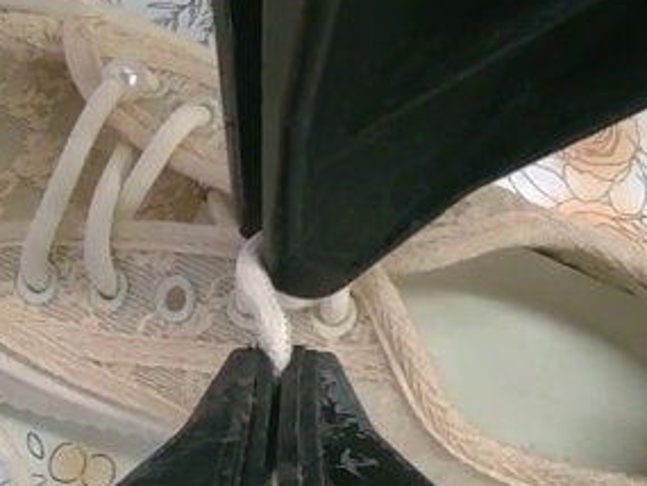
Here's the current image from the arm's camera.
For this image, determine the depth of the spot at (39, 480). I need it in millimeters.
236 mm

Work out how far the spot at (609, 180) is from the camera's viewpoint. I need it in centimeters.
27.4 cm

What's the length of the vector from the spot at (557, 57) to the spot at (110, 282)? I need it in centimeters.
10.4 cm

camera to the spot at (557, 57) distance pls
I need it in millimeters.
121 mm

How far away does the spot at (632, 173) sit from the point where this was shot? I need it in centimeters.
27.6 cm

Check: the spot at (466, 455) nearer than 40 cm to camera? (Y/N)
Y

